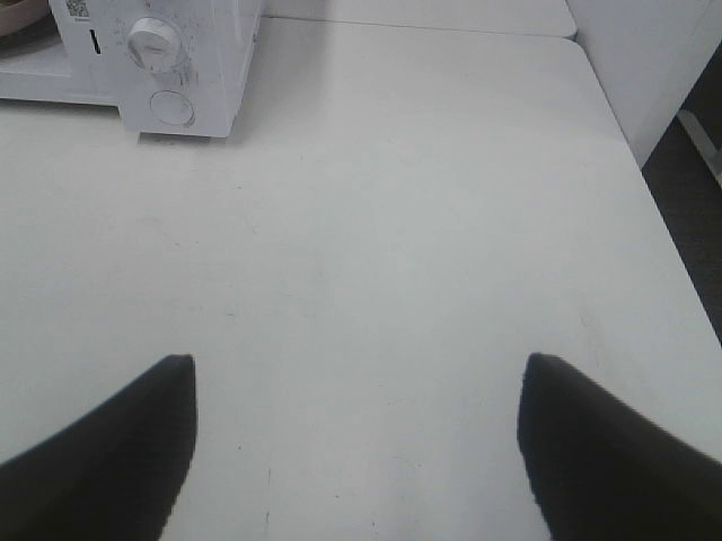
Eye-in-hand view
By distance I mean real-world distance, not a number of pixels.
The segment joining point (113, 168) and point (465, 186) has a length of 31.2 cm.
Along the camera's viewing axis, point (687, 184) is 166.8 cm out.
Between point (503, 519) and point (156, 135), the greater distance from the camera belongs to point (156, 135).
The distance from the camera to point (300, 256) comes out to 44.7 cm.
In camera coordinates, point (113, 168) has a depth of 49.6 cm.
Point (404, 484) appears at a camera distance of 34.3 cm.
